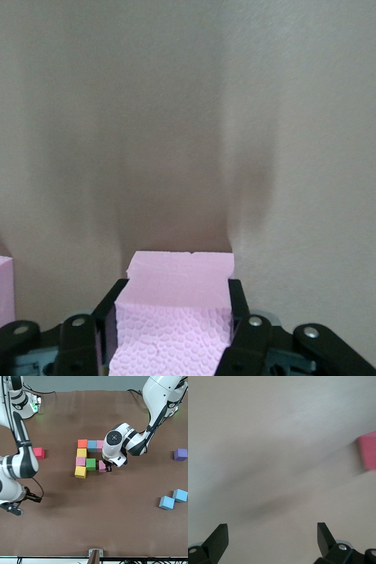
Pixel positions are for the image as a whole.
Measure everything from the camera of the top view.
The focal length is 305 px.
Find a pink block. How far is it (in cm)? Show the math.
Position in the image: (178, 313)
Edges: (115, 313), (231, 315)
Span in pixels = √((231 − 115)² + (315 − 313)²) = 116 px
Physical span ≈ 5.0 cm
Depth = focal length × physical span ÷ span in pixels = 305 × 5.0 ÷ 116 = 13.1 cm
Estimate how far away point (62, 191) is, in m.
0.18
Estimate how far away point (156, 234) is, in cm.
18.5
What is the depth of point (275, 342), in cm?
10.8
